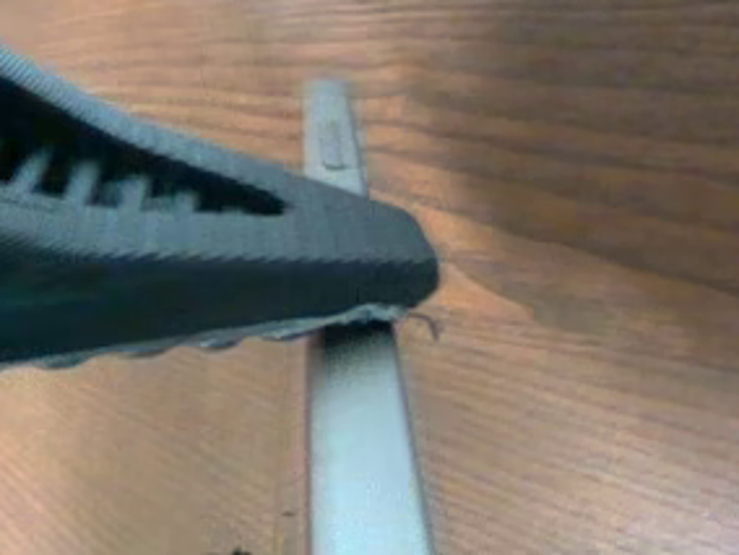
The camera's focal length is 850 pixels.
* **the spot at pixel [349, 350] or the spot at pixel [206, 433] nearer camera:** The spot at pixel [349, 350].
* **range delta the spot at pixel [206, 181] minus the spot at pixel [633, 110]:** -7 in.
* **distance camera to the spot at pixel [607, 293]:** 9 in.
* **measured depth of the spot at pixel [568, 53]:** 10 in.
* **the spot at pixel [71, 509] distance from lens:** 14 in.
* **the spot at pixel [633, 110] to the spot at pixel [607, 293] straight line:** 2 in.
